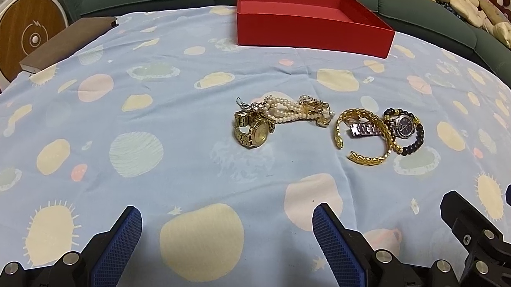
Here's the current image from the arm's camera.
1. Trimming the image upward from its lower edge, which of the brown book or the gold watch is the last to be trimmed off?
the brown book
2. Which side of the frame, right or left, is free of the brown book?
right
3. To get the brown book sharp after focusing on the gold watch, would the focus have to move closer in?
no
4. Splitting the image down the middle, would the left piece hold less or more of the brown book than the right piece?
more
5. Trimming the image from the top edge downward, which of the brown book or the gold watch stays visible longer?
the gold watch
